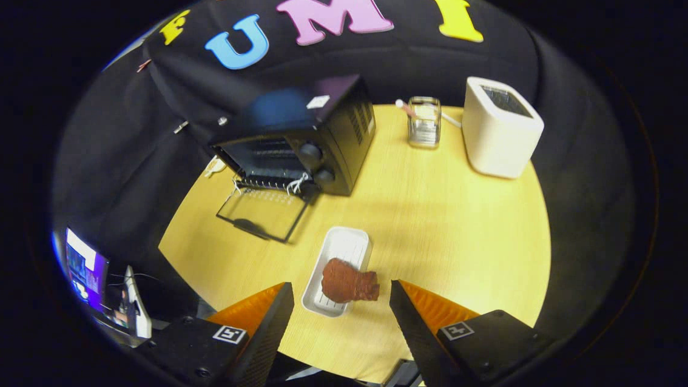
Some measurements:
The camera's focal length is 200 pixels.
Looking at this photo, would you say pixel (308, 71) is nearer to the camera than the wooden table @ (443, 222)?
no
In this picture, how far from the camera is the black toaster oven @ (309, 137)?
about 27.9 cm
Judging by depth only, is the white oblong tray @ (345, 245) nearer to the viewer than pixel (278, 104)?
yes
